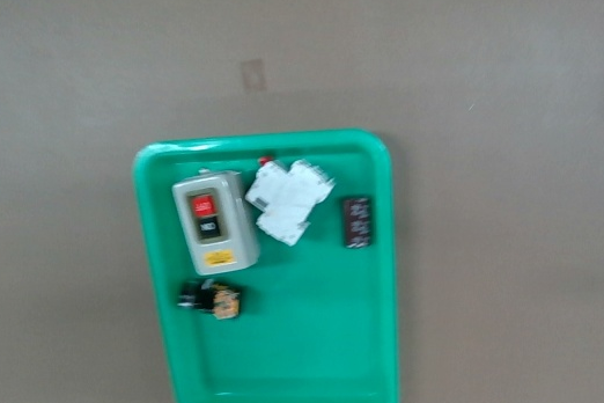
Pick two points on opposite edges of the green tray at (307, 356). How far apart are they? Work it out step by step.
Actual span ≈ 26.3 cm
Edge pixels: (154, 286), (394, 276)
Apparent span = sqrt((394 - 154)^2 + (286 - 276)^2) = 240 px
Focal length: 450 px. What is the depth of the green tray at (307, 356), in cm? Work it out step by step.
Depth = focal length * actual span / apparent span = 450 * 26.3 / 240 = 49.3 cm
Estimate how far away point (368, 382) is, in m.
0.531
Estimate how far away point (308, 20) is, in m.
0.421
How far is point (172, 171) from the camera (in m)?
0.477
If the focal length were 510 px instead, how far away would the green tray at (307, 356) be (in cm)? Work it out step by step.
Depth = focal length * actual span / apparent span = 510 * 26.3 / 240 = 55.9 cm
